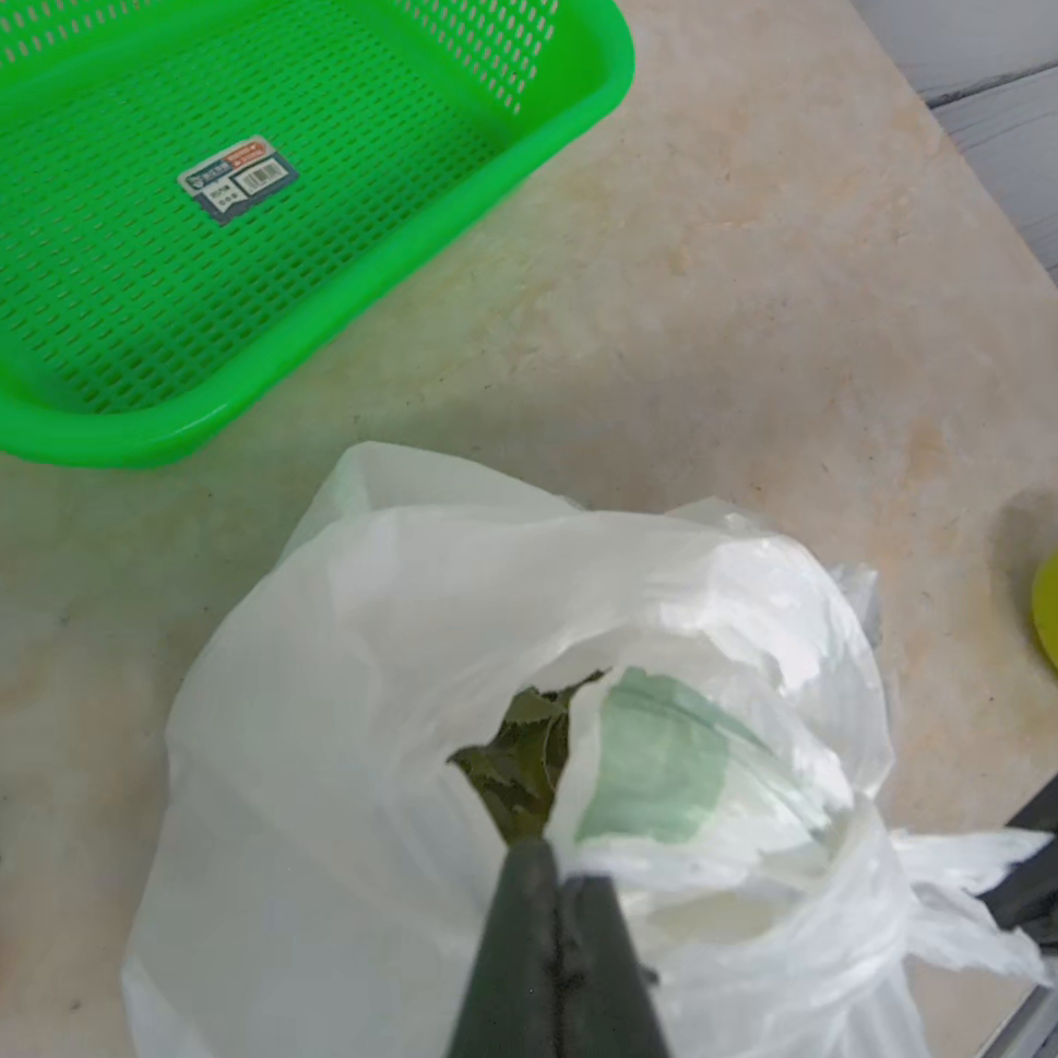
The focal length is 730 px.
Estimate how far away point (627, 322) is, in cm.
44.0
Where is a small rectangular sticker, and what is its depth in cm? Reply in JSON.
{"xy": [248, 173], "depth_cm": 39.5}
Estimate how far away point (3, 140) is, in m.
0.357
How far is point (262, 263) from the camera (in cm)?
37.8
